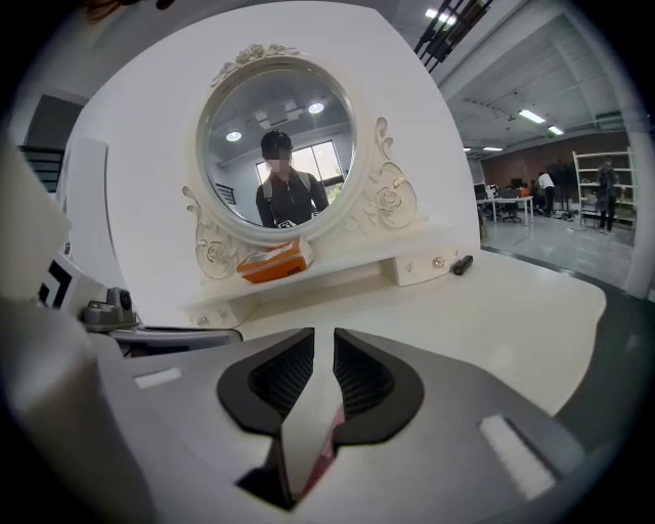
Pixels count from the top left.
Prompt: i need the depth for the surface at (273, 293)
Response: 42.6 centimetres

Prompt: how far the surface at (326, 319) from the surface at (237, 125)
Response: 59.2 centimetres

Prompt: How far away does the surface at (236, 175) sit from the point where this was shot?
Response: 38.2 centimetres

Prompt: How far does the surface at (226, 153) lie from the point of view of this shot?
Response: 36.4 centimetres

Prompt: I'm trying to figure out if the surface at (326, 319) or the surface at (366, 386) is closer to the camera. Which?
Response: the surface at (366, 386)

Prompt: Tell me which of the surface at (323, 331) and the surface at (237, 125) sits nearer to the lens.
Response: the surface at (323, 331)

